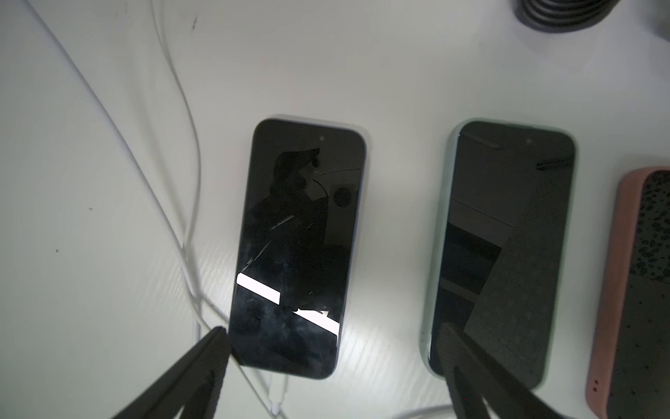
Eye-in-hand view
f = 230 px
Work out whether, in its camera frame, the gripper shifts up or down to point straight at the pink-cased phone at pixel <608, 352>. down
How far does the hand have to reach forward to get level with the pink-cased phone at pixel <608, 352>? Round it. 3 cm
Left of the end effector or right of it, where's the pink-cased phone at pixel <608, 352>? right
